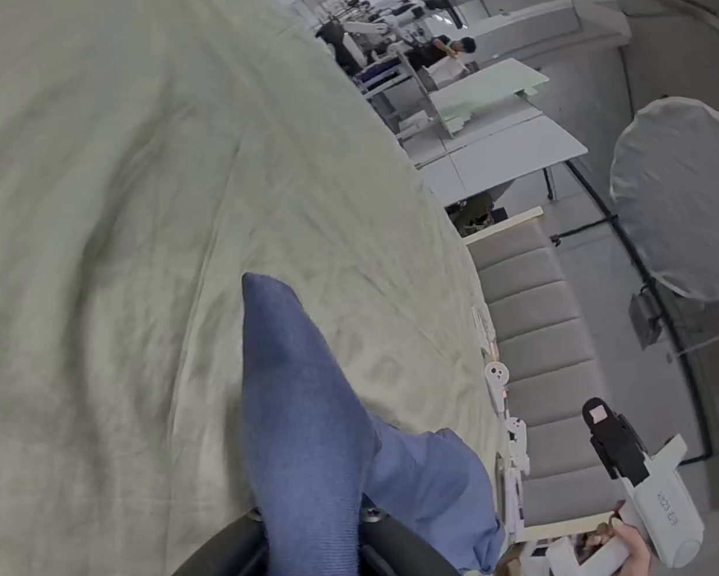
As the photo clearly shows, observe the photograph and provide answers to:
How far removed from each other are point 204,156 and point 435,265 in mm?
571

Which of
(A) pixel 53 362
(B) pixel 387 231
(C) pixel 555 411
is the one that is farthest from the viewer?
(C) pixel 555 411

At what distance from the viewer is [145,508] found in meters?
0.090

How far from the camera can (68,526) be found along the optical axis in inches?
2.41

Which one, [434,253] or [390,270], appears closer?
[390,270]

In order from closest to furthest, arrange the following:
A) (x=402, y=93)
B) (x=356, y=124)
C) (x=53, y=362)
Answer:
(x=53, y=362)
(x=356, y=124)
(x=402, y=93)

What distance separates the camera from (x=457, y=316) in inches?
28.52

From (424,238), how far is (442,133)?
3753 mm

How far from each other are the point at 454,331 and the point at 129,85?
2.103 ft

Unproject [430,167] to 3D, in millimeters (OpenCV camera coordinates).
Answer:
(810, -1362, 3565)

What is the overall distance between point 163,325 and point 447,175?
3509 millimetres

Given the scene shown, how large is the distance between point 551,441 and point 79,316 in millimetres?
1116

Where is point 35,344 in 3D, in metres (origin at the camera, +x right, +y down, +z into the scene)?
(-0.118, 0.014, 0.080)

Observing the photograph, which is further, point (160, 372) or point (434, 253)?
point (434, 253)

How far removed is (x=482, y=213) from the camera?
4323mm

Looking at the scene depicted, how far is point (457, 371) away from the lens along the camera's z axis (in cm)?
57.0

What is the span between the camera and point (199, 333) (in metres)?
0.153

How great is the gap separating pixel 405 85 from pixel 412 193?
4.736 m

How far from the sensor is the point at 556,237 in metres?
1.621

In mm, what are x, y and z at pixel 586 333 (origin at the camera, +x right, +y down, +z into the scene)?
(766, 116, 953)

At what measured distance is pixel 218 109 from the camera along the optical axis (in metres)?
0.249

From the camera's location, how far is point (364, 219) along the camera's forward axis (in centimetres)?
43.8
